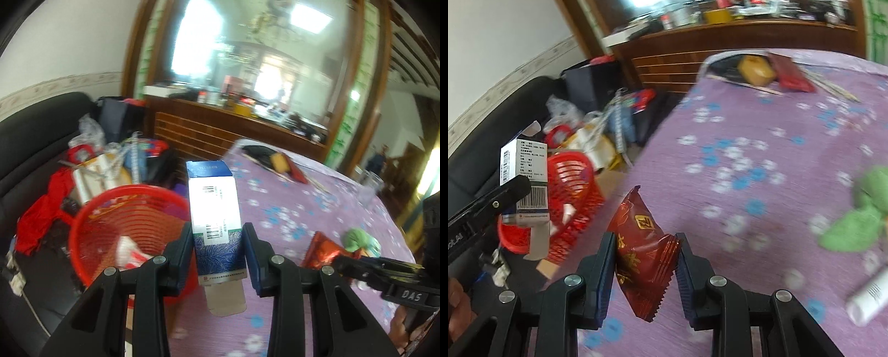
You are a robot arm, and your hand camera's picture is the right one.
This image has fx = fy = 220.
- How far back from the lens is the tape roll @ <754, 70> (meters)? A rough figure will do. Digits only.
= 0.40
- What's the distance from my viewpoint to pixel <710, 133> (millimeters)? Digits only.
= 357
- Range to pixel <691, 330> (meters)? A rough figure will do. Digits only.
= 0.17
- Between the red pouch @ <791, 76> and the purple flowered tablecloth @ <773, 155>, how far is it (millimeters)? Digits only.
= 235
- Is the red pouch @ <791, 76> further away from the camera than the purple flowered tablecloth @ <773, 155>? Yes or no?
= Yes.
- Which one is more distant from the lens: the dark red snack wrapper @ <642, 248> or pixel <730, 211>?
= pixel <730, 211>
